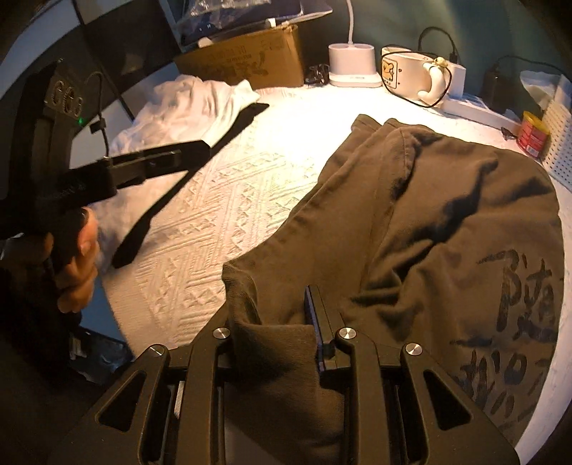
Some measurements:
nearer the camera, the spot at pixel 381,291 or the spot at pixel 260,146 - the spot at pixel 381,291
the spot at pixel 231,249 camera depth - 0.183 m
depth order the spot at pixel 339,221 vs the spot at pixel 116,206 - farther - the spot at pixel 116,206
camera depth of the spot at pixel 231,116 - 0.282 m
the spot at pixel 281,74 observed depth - 0.330 m
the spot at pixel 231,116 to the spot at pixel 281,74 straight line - 0.148 m
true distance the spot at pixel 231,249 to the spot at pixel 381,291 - 0.123 m
